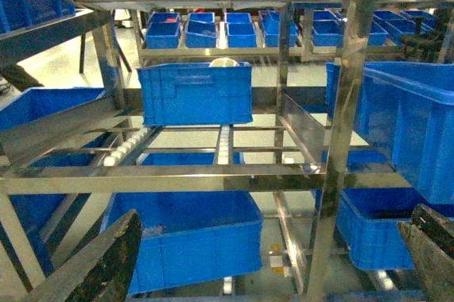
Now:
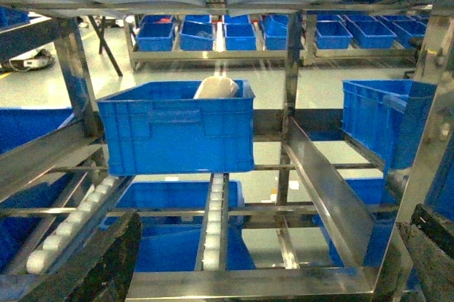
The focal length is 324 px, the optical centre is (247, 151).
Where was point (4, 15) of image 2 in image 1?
[60, 8]
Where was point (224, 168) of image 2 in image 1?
[230, 120]
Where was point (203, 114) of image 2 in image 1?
[214, 79]
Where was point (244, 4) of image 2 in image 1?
out of view
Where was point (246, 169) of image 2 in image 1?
[246, 121]
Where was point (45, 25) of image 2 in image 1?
[88, 16]
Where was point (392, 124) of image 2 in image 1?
hidden
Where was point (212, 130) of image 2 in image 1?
[221, 91]
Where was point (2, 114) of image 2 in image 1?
[44, 93]
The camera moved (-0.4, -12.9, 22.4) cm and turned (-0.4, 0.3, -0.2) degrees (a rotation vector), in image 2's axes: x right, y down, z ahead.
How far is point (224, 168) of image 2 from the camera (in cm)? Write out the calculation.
Same point in image 1: (230, 120)
Lens distortion: small
Corrected for the turn = (230, 120) rotated by (0.4, -0.3, 0.2) degrees = (228, 118)
Disparity in y = 118 - 168 = -50 px
Pixels from centre = 118 - 151 = -33 px
Depth = (focal length * move down - pixels from centre * move ahead) / disparity = (324 * (-12.9) - (-33) * 22.4) / (-50) = (-4179.6 - (-739.2)) / (-50) = -3440.4 / (-50) = 68.8 cm
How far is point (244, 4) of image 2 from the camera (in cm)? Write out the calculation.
Same point in image 1: out of view, so can't triangulate
Depth by eye ≈ 67.4 cm
